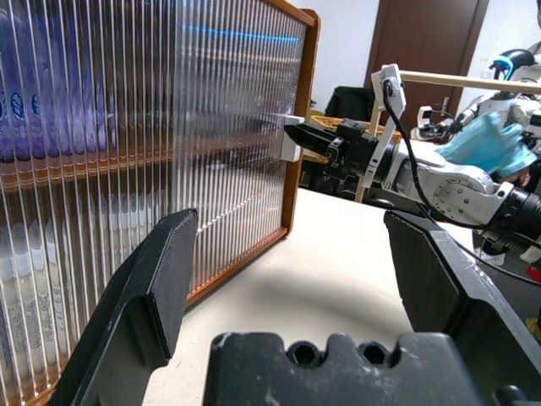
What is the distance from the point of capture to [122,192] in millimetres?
230

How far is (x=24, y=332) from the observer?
0.627ft

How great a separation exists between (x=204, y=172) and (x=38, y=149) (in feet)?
0.470

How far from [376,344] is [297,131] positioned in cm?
36.6

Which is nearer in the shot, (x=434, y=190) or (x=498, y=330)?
(x=498, y=330)

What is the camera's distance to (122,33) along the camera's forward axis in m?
0.200

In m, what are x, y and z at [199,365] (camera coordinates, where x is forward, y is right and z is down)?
(0.274, -0.059, 0.134)

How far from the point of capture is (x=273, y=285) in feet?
1.332

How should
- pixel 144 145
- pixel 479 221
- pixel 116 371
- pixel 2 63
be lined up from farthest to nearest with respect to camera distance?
pixel 479 221
pixel 144 145
pixel 2 63
pixel 116 371

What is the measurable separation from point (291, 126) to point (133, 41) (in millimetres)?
230

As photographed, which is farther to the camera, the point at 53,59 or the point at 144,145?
the point at 144,145

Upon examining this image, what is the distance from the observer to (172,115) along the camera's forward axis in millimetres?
251

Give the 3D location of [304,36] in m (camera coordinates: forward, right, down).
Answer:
(0.403, 0.042, -0.206)

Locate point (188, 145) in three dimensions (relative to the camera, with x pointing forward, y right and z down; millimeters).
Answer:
(276, -68, -50)

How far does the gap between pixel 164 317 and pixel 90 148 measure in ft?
0.545

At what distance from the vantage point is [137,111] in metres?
0.224

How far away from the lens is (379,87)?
33.5cm

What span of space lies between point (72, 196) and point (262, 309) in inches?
8.92

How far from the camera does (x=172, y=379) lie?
257 millimetres

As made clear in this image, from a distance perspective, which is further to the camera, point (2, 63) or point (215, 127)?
point (215, 127)

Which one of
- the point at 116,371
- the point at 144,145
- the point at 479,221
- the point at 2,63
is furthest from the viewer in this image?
the point at 479,221

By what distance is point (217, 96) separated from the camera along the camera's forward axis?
0.954 ft

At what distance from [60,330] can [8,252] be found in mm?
68
